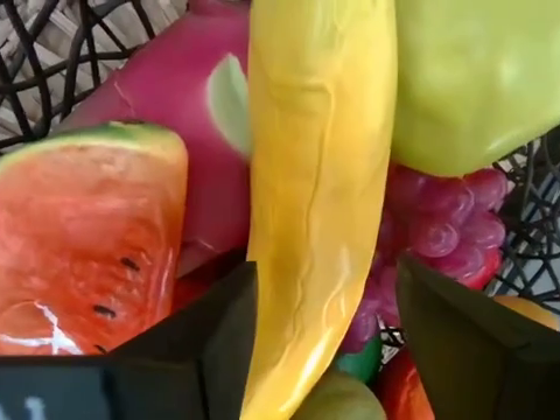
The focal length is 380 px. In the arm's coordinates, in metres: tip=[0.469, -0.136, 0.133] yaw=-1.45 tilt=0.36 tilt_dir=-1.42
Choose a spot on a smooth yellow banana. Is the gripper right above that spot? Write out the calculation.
Smooth yellow banana: at (314, 200)
Going straight down, the gripper lands at: (325, 276)
Offset right in the picture ~ -0.005 m
Offset up in the picture ~ 0.024 m
Picture right, in the arm's axes = (cos(yaw), sin(yaw)) = (cos(-1.45), sin(-1.45)) = (0.121, -0.993)
Picture up, in the arm's axes = (-sin(yaw), cos(yaw)) = (0.993, 0.121)
Move = offset right * picture right + offset up * picture up = -0.005 * (0.121, -0.993) + 0.024 * (0.993, 0.121) = (0.023, 0.008) m
Target = tip + move = (0.469, -0.136) + (0.023, 0.008) = (0.492, -0.128) m
Length of the move = sqrt(0.023**2 + 0.008**2) = 0.024 m
Lined up (within 0.02 m)? 0.024 >= 0.02, so no
